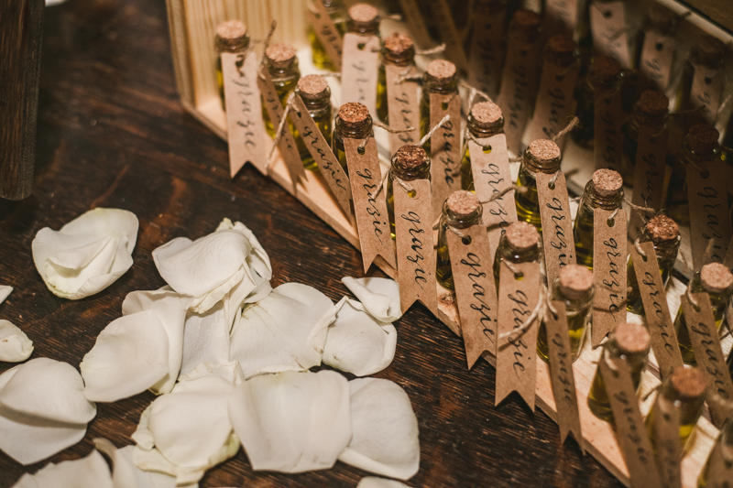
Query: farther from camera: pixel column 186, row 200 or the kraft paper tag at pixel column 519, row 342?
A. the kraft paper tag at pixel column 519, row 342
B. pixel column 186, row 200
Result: B. pixel column 186, row 200
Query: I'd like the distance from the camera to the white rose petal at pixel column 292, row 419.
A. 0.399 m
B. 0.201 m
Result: A. 0.399 m
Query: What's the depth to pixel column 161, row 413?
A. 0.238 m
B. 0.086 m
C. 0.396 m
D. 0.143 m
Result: C. 0.396 m
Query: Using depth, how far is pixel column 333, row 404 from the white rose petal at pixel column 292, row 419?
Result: 0.018 m
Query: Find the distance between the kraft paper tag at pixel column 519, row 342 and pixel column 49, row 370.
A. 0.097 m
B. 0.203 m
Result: B. 0.203 m
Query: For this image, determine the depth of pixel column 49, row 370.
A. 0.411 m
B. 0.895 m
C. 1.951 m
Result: A. 0.411 m
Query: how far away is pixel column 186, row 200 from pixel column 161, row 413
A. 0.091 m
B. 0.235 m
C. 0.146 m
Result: C. 0.146 m
